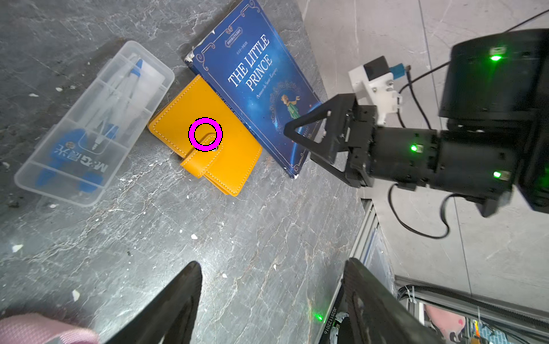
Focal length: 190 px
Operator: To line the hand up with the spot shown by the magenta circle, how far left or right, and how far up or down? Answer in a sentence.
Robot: Adjust 2.7 in to the left and 1.0 in up.
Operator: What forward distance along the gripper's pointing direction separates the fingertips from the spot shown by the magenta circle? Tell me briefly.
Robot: Roughly 5.1 in ahead of the tips.
